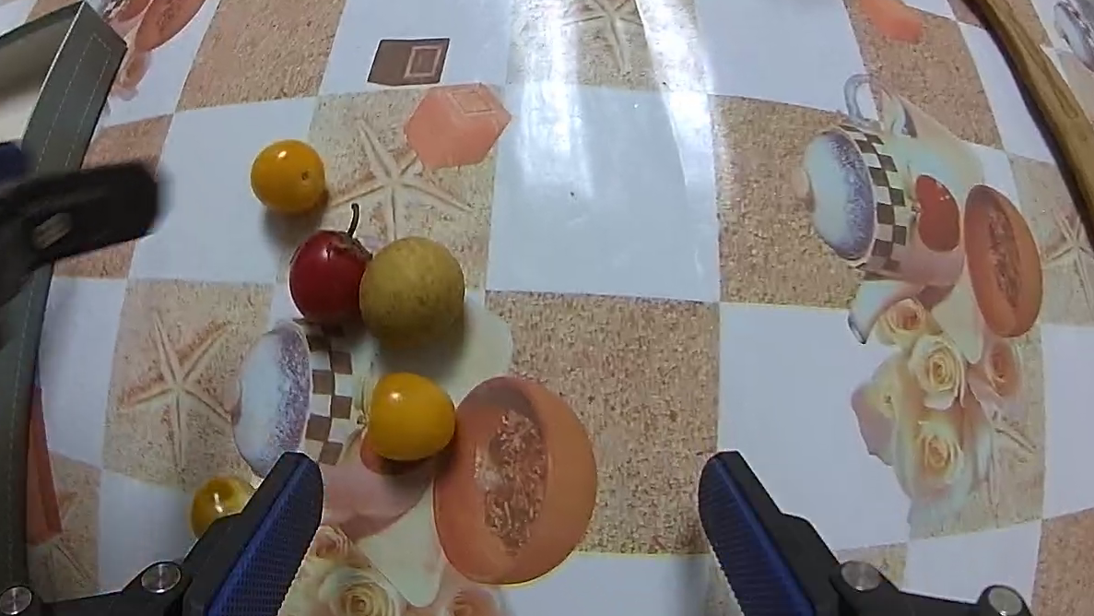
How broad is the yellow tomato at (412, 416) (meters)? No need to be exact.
0.02

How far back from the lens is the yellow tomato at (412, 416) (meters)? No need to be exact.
0.13

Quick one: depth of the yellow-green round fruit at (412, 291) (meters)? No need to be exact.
0.13

